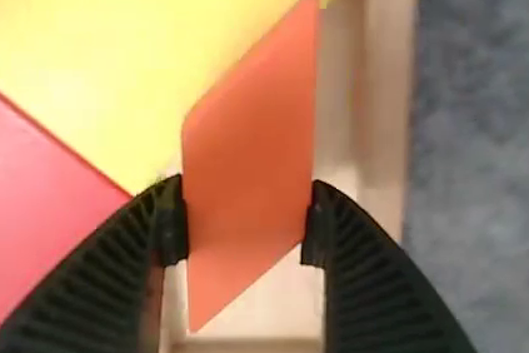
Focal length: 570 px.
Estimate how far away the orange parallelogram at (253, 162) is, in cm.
11.8
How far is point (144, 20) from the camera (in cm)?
12.5
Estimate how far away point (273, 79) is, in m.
0.11
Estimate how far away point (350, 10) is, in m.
0.13
